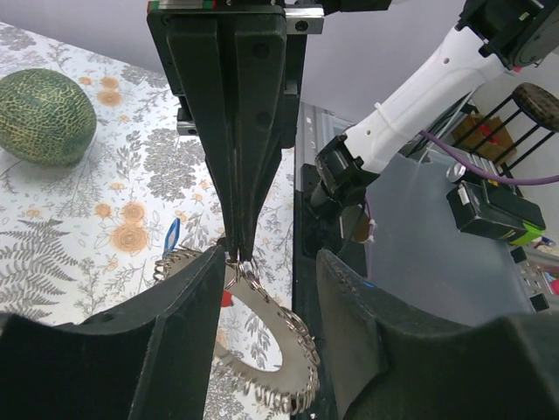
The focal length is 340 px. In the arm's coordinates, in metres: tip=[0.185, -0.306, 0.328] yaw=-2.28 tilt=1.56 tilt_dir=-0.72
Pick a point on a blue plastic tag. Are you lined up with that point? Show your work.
Blue plastic tag: at (171, 238)
Where the gripper would land if lowered vertically: (181, 394)
Error right in the image ≈ -0.047 m
Error up in the image ≈ 0.193 m
Image right, in the arm's axes = (cos(yaw), sin(yaw)) = (cos(-2.28), sin(-2.28)) = (-0.651, -0.759)
Image up, in the arm's axes = (-sin(yaw), cos(yaw)) = (0.759, -0.651)
Move = error right · image right + error up · image up = -0.047 · (-0.651, -0.759) + 0.193 · (0.759, -0.651) = (0.177, -0.090) m
New position = tip + move = (0.185, -0.306) + (0.177, -0.090) = (0.362, -0.396) m
Length of the move = √(0.177² + (-0.090)²) = 0.199 m
Lined up (within 0.02 m)? 0.199 ≥ 0.02, so no
